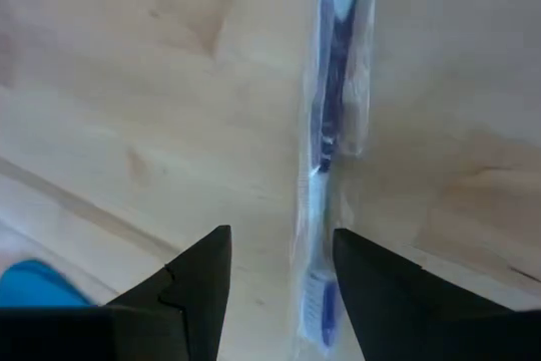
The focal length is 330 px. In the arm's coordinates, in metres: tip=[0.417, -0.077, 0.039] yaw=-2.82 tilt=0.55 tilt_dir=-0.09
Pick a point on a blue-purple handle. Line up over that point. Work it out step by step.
Blue-purple handle: at (328, 150)
Going straight down, the gripper lands at: (304, 226)
Offset right in the image ≈ 0.009 m
Offset up in the image ≈ 0.030 m
Image right, in the arm's axes = (cos(yaw), sin(yaw)) = (cos(-2.82), sin(-2.82)) = (-0.949, -0.316)
Image up, in the arm's axes = (-sin(yaw), cos(yaw)) = (0.316, -0.949)
Move = offset right × image right + offset up × image up = 0.009 × (-0.949, -0.316) + 0.030 × (0.316, -0.949) = (0.001, -0.031) m
Target = tip + move = (0.417, -0.077) + (0.001, -0.031) = (0.418, -0.108) m
Length of the move = √(0.001² + (-0.031)²) = 0.031 m
Lined up to begin with (within 0.02 m)? 0.031 ≥ 0.02, so no
